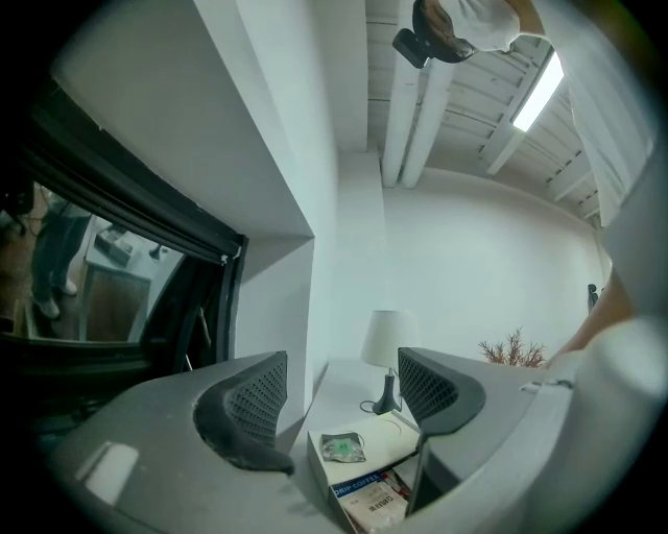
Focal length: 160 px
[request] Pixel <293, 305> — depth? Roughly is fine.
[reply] About 19in
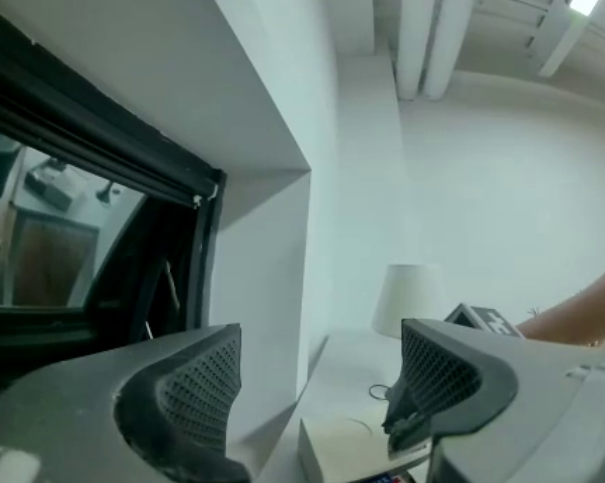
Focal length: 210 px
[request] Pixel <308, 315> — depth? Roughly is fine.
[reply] About 22in
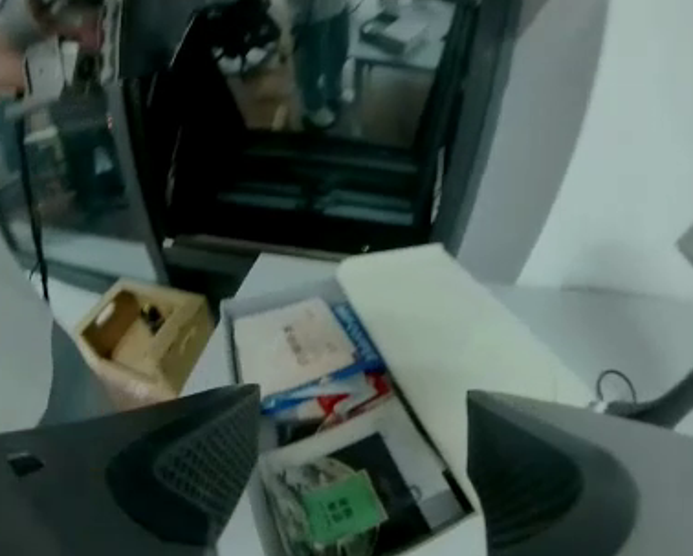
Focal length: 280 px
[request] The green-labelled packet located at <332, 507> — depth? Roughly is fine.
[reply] About 6in
